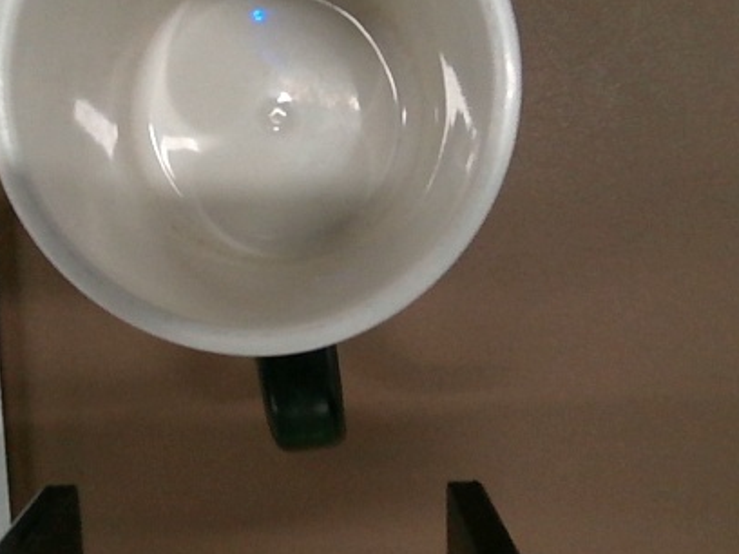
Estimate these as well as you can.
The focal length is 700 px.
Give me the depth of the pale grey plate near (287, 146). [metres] not in the image
Depth to the surface at (238, 422), please. [metres] 0.219m
What's the straight distance from the mug near (270, 134) over to the surface at (611, 455)? [metres] 0.145m
How far would I have to move to get from the surface at (214, 531) to the surface at (239, 457) in a straight line? [metres] 0.027m
